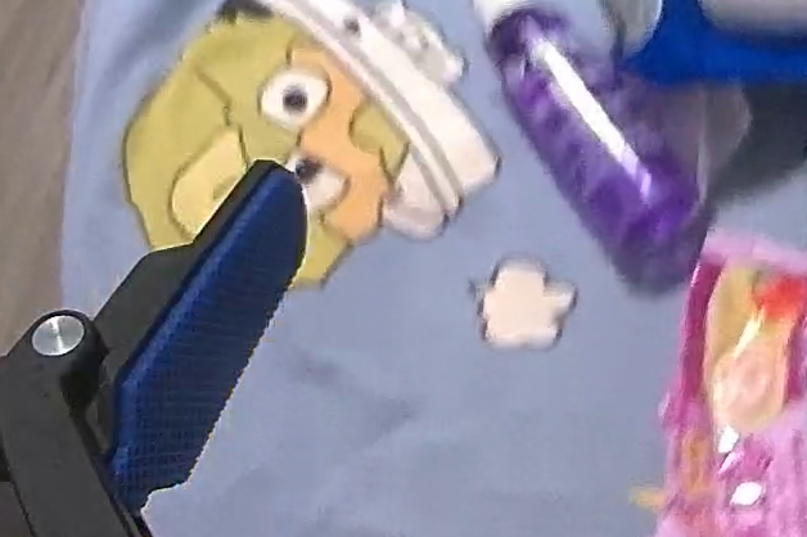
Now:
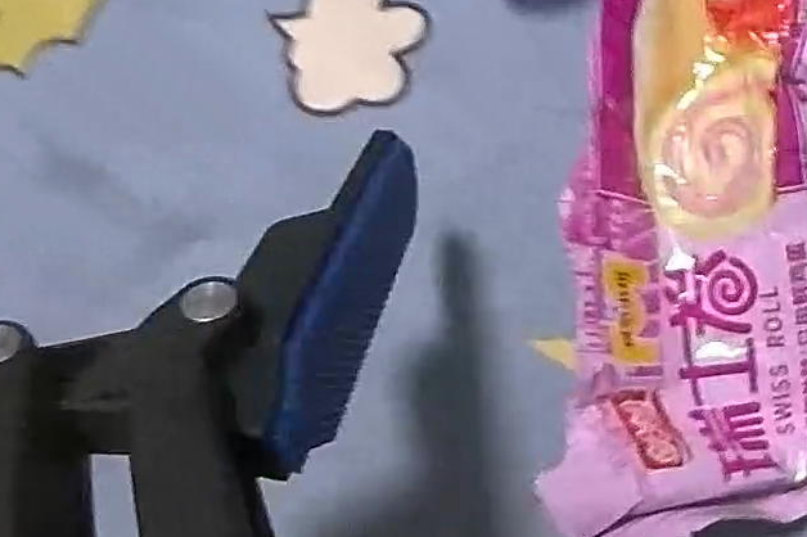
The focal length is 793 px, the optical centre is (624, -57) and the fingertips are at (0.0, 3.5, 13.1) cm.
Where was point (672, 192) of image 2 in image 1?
[724, 402]
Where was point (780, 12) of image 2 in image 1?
[796, 301]
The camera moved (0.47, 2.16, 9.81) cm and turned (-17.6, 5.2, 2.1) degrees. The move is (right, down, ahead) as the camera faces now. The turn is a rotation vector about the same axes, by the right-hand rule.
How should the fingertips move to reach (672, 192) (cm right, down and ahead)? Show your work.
Same point in image 1: (724, 402)
Lens distortion: too large to triangulate
Depth ≈ 12.4 cm
Right of the camera = (x - centre x) × depth / focal length = (672 - 624) × 12.4 / 793 = 0.8 cm
Down from the camera = (y - centre y) × depth / focal length = (192 - (-57)) × 12.4 / 793 = 3.9 cm
Offset = (right, down, depth) - fingertips = (0.8, 3.9, 12.4) - (0.0, 3.5, 13.1) = (0.8, 0.4, -0.7) cm
Would the fingertips close on that exact spot? yes
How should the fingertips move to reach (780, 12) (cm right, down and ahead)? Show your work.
Same point in image 1: (796, 301)
Lens distortion: too large to triangulate
Depth ≈ 13.9 cm
Right of the camera = (x - centre x) × depth / focal length = (780 - 624) × 13.9 / 793 = 2.7 cm
Down from the camera = (y - centre y) × depth / focal length = (12 - (-57)) × 13.9 / 793 = 1.2 cm
Offset = (right, down, depth) - fingertips = (2.7, 1.2, 13.9) - (0.0, 3.5, 13.1) = (2.7, -2.3, 0.8) cm
Would the fingertips close on that exact spot? no
